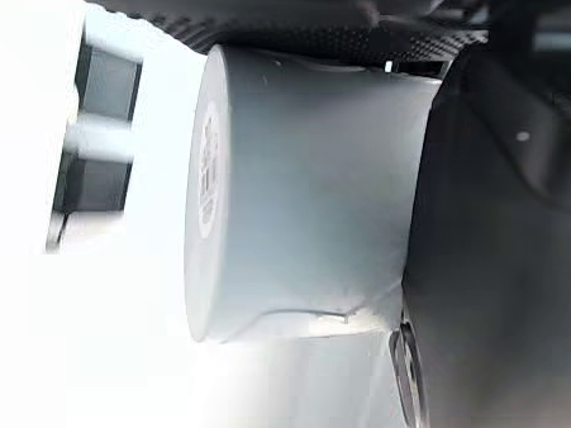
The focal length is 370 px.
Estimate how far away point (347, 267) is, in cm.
7.2
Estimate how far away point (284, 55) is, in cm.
8.0
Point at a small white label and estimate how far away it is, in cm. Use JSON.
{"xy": [209, 139], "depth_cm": 8.2}
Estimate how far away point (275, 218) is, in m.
0.069
